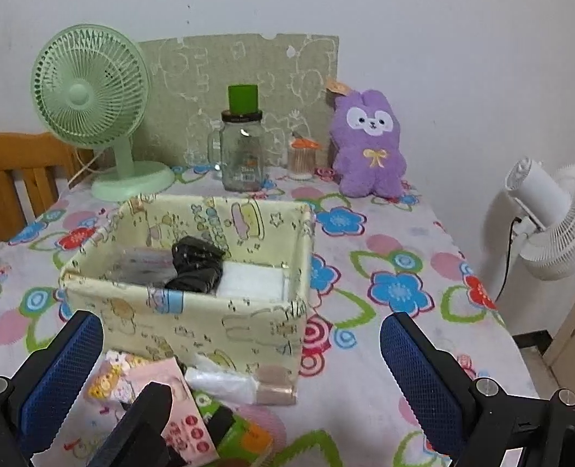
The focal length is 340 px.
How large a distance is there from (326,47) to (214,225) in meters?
0.455

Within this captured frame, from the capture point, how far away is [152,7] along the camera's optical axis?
522 millimetres

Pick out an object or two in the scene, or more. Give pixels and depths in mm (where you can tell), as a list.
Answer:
- green lid (243, 99): 514 mm
- green-orange packet (243, 444): 192 mm
- cream cartoon-print fabric basket (188, 320): 221 mm
- purple plush bunny (370, 145): 560 mm
- white floor fan (561, 215)
- pink packet (183, 417): 196 mm

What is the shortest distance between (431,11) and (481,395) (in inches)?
28.55

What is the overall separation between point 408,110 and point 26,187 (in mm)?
953

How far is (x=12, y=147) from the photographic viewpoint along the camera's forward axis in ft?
2.027

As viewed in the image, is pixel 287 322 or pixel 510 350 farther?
pixel 510 350

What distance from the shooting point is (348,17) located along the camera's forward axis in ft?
1.807

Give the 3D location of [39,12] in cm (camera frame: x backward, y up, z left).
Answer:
(-48.0, 50.8, 54.6)

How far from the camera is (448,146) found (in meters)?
0.686

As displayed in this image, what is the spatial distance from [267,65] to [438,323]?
1.784 ft

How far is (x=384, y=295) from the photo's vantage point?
364 mm

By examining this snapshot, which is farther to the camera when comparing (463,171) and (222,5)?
(463,171)

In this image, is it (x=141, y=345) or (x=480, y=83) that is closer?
(x=141, y=345)

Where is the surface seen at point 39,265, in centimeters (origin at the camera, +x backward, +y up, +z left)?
(-36.3, -4.8, 33.2)

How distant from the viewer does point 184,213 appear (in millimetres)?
342

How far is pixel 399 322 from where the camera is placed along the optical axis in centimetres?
10.5

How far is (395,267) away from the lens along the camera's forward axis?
40.8 cm
